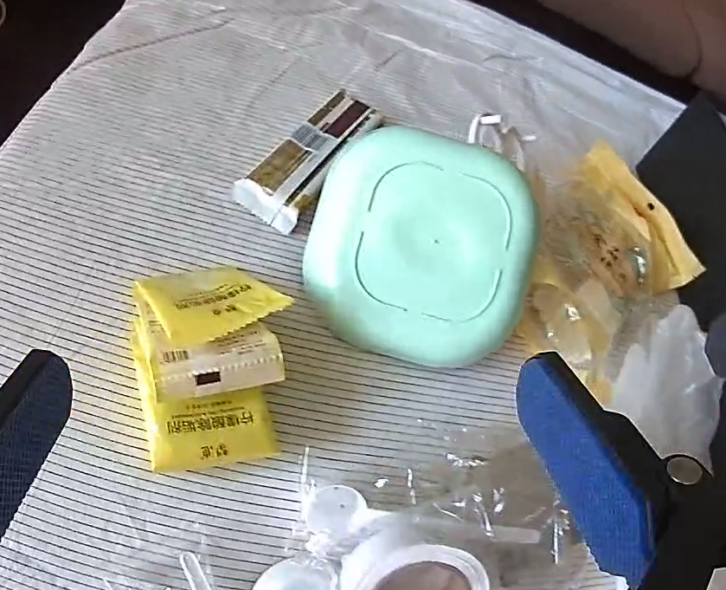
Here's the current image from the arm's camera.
> I'd like the distance from the camera to the point at x=315, y=111.
A) 360 millimetres
B) 721 millimetres
A) 360 millimetres
> which is nearer, the point at x=8, y=58 or the point at x=58, y=213
A) the point at x=58, y=213
B) the point at x=8, y=58
A) the point at x=58, y=213
> What's the range from the camera to the point at x=44, y=128?
A) 287 millimetres
B) 442 millimetres
A) 287 millimetres
> Compared to the point at x=133, y=452, how much farther from the lens is the point at x=249, y=248?
A) 116 millimetres
B) 74 millimetres
C) 47 millimetres
B) 74 millimetres
> Depth estimate for the point at x=309, y=268, please.
A) 283 millimetres
B) 143 millimetres
C) 559 millimetres
A) 283 millimetres
> How much is the distance from the point at x=309, y=268 to the point at x=249, y=248?
A) 204 millimetres
B) 73 millimetres
C) 44 millimetres
D) 122 millimetres
C) 44 millimetres
> What is the true 3D distance from the point at x=133, y=452 to the point at x=44, y=128?
A) 330 millimetres
B) 137 millimetres
C) 213 millimetres
C) 213 millimetres
> How far from the point at x=315, y=111 is the point at x=58, y=213?
A) 36 millimetres
B) 109 millimetres
C) 190 millimetres
D) 62 millimetres
C) 190 millimetres
